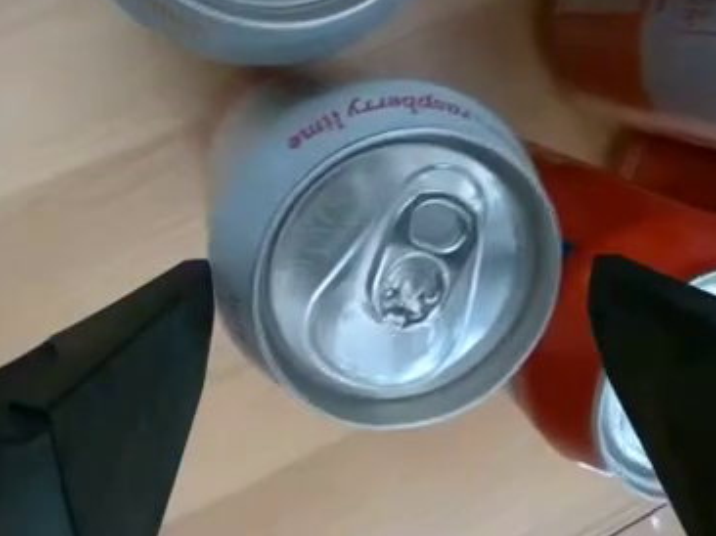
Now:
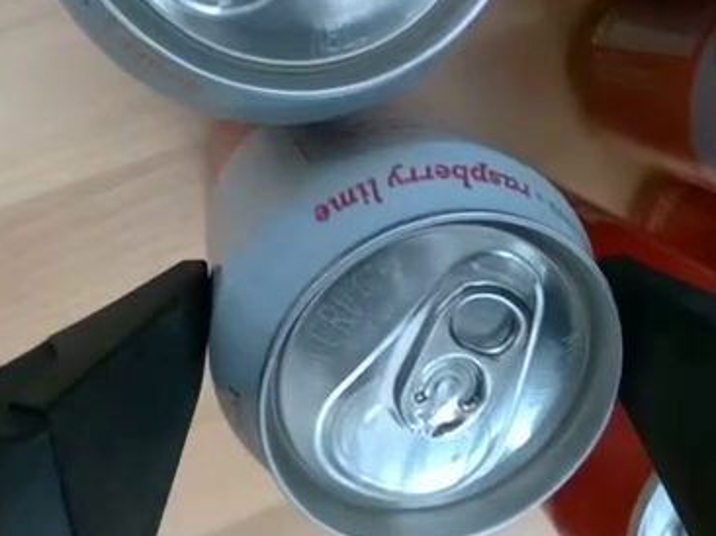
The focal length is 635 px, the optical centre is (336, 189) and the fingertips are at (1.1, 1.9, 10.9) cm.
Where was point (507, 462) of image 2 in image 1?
[471, 352]
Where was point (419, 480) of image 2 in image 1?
[396, 370]
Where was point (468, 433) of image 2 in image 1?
[433, 324]
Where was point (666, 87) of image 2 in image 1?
[617, 42]
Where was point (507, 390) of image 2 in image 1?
[464, 284]
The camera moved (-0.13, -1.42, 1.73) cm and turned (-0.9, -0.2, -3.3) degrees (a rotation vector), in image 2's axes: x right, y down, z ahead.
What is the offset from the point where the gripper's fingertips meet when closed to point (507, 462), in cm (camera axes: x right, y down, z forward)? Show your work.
In image 1: (471, 352)
Lens distortion: small
With the camera's turn undone = (471, 352) rotated by (0.9, 0.2, 3.3) degrees = (463, 349)
Shift in y = 349 − 462 = -113 px
Pixels from centre = 349 − 189 = 160 px
Depth = (focal length × move down − pixels from centre × move ahead) / shift = (635 × (-1.42) − 160 × 1.73) / (-113) = (-901.7 − 276.8) / (-113) = -1178.5 / (-113) = 10.4 cm
Right of the camera = (x − centre x) × depth / focal length = (507 − 336) × 10.4 / 635 = 2.8 cm
Down from the camera = (y − centre y) × depth / focal length = (462 − 189) × 10.4 / 635 = 4.5 cm
From the fingertips = (right, down, depth) − fingertips = (2.8, 4.5, 10.4) − (1.1, 1.9, 10.9) = (1.7, 2.6, -0.5) cm
If I closed now, would that point be between the fingertips? no
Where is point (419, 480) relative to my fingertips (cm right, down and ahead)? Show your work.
In image 1: (396, 370)
Lens distortion: small
With the camera's turn undone = (396, 370) rotated by (0.9, 0.2, 3.3) degrees = (388, 363)
Shift in y = 363 − 480 = -117 px
Pixels from centre = 363 − 189 = 174 px
Depth = (focal length × move down − pixels from centre × move ahead) / shift = (635 × (-1.42) − 174 × 1.73) / (-117) = (-901.7 − 301.02) / (-117) = -1202.72 / (-117) = 10.3 cm
Right of the camera = (x − centre x) × depth / focal length = (419 − 336) × 10.3 / 635 = 1.3 cm
Down from the camera = (y − centre y) × depth / focal length = (480 − 189) × 10.3 / 635 = 4.7 cm
From the fingertips = (right, down, depth) − fingertips = (1.3, 4.7, 10.3) − (1.1, 1.9, 10.9) = (0.2, 2.8, -0.6) cm
If I closed now, would that point be between the fingertips? no
